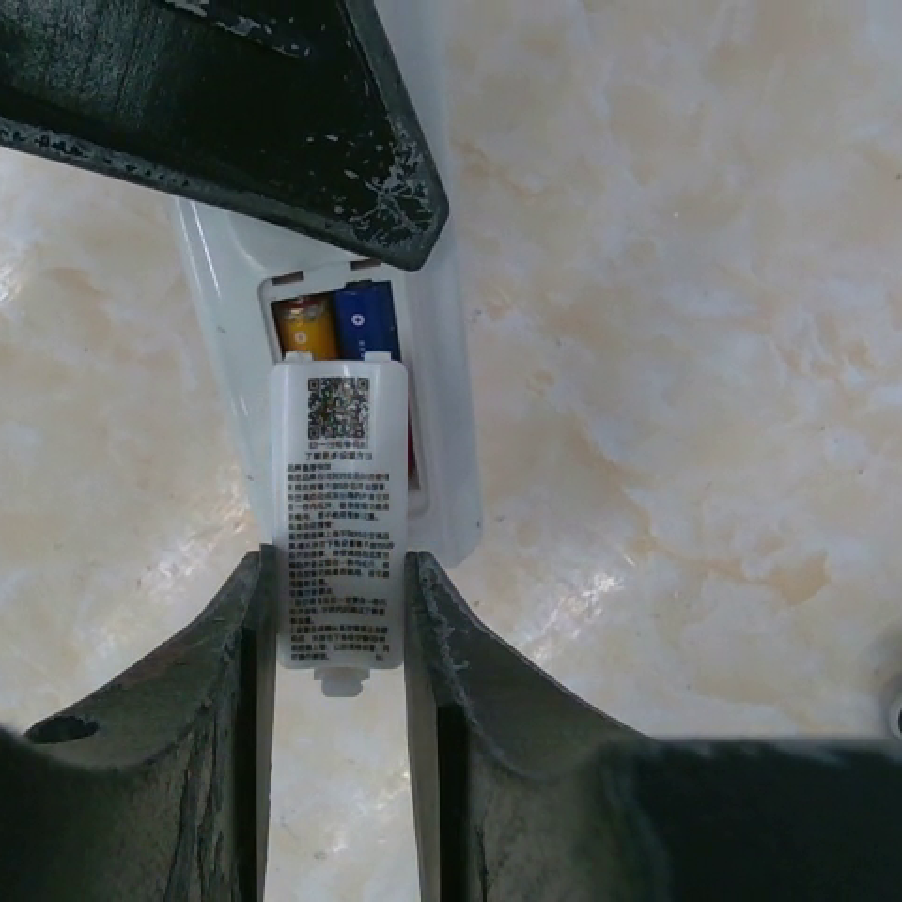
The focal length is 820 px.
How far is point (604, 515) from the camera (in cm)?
26.9
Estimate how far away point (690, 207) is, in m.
0.260
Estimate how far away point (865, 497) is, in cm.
26.3
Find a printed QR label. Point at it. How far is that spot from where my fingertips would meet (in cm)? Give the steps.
Where the fingertips would meet: at (345, 569), depth ≈ 14.9 cm
Printed QR label: at (335, 393), depth ≈ 14.1 cm
Ahead = object depth − fingertip depth = 14.1 − 14.9 = -0.8 cm
Right of the fingertips ≈ -0.1 cm
Down from the fingertips ≈ -3.1 cm
Straight-line distance = √(ahead² + right² + down²) = √((-0.8)² + (-0.1)² + (-3.1)²) = 3.2 cm
